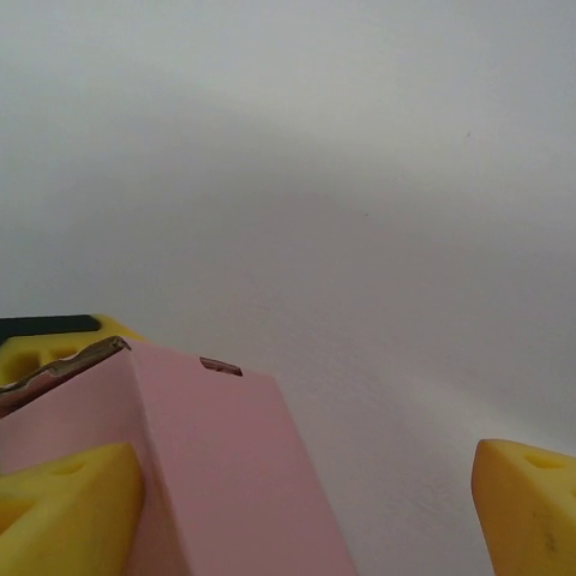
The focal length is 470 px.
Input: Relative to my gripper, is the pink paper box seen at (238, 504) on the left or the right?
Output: Left
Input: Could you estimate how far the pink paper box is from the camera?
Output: About 10.4cm
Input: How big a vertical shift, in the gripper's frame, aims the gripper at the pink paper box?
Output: 1.6cm down
